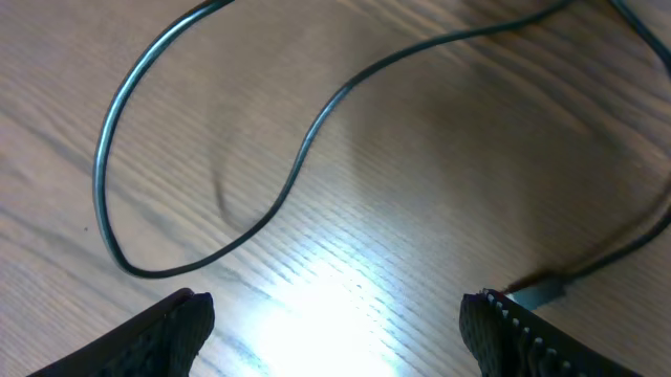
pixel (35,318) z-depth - 26.3 centimetres.
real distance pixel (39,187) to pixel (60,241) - 4.4 centimetres.
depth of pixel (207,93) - 23.4 centimetres.
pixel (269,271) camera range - 23.1 centimetres.
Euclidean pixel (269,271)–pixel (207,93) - 13.0 centimetres.
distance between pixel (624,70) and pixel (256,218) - 23.9 centimetres.
